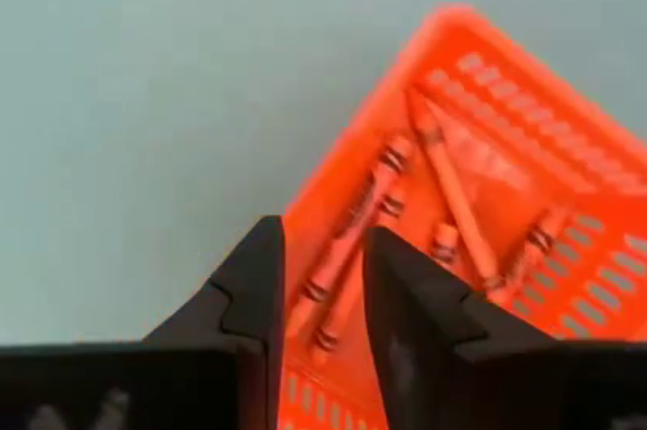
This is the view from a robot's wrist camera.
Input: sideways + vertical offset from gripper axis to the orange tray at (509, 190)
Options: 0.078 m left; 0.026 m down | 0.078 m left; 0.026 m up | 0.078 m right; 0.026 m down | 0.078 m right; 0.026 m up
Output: 0.078 m right; 0.026 m down
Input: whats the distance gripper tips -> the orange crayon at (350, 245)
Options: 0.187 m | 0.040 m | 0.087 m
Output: 0.087 m
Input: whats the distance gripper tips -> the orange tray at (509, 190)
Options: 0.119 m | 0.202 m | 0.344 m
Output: 0.119 m
